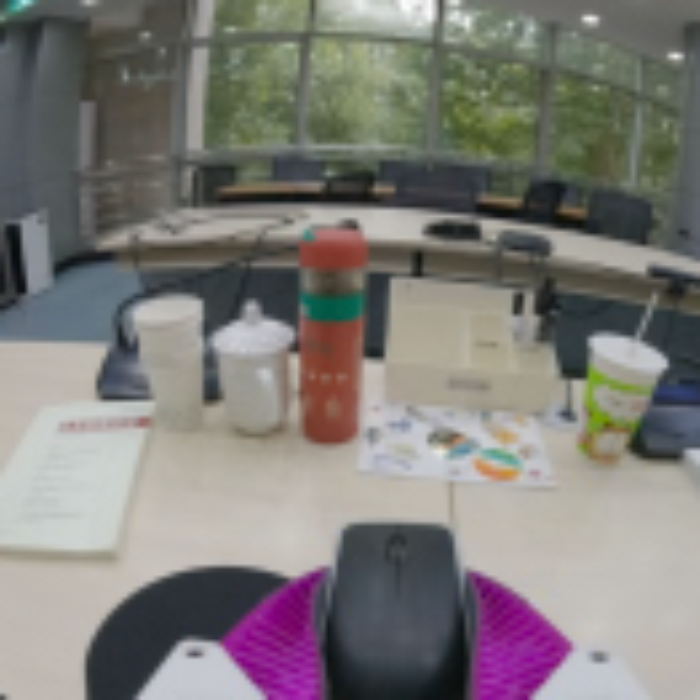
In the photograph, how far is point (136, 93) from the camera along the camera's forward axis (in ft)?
14.345

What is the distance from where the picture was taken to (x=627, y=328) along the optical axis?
2.016m

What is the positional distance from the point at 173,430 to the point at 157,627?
0.273m

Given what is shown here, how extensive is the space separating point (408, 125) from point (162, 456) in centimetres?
501.9

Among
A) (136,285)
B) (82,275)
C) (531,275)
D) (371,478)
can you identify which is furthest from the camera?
(82,275)

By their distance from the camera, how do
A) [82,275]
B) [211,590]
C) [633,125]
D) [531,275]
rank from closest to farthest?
[211,590] < [531,275] < [82,275] < [633,125]

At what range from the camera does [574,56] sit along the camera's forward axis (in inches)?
163.82

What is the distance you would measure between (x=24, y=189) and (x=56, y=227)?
707 mm

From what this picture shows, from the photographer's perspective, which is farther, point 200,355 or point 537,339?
point 537,339

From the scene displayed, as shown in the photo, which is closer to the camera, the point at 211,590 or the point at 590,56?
the point at 211,590

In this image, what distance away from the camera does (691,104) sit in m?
2.924

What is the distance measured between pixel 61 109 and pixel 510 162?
510.7 cm

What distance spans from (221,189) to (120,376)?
10.698 feet

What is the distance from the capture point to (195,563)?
0.345 metres

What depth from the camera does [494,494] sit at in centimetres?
43.0

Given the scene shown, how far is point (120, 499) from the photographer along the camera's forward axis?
0.394 m

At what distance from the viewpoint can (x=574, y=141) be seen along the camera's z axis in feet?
15.170

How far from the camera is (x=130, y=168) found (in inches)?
186.72

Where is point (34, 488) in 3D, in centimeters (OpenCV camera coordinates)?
(-33.9, 13.3, 39.3)

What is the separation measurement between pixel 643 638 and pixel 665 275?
160.5 cm

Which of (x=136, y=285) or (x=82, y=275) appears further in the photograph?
(x=82, y=275)

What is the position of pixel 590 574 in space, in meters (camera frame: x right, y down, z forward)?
(0.204, 0.190, 0.329)

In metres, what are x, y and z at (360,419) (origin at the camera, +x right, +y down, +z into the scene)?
(0.012, 0.082, 0.551)
